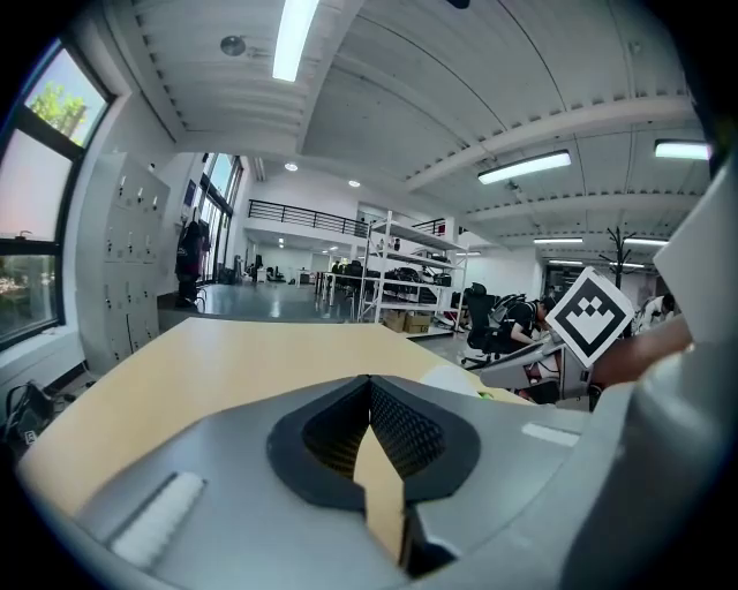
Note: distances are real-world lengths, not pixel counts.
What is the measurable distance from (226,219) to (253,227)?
1093 millimetres

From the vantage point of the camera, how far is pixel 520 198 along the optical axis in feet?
7.693

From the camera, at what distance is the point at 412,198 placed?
3.012 meters

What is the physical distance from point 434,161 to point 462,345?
290.5 cm

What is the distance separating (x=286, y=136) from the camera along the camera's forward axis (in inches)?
69.00

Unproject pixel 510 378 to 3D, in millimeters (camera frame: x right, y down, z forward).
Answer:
(169, 105, 162)

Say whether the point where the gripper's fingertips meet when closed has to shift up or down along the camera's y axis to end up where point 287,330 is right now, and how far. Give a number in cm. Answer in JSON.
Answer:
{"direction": "down", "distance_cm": 11.3}

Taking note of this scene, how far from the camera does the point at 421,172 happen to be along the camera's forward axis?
2410mm

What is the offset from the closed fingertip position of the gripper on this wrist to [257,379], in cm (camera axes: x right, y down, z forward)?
(-26.5, 15.3, 23.1)

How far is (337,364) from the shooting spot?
484 mm

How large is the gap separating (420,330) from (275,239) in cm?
456.3

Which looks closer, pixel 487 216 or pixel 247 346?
pixel 247 346

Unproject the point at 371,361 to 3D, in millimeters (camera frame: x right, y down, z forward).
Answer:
(10, 223, 531)

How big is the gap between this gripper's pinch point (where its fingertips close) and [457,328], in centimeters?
351.2

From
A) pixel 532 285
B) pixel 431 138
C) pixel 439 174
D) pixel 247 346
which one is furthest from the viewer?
pixel 532 285

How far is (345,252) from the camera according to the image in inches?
214.69

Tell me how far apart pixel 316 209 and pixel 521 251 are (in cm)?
614.2

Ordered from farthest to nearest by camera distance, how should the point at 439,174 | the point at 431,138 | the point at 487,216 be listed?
the point at 487,216 → the point at 439,174 → the point at 431,138

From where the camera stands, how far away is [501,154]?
153.1 centimetres

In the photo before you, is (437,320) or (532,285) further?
(532,285)

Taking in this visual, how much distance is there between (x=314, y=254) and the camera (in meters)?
5.158

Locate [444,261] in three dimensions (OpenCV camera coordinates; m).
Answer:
(1.363, -0.543, 2.971)

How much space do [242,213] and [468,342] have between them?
618.8 cm

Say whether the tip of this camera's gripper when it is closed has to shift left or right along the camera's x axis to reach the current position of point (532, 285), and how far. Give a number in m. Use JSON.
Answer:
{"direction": "right", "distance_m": 4.699}

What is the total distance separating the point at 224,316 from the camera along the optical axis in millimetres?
2085

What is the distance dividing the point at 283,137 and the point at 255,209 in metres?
3.284
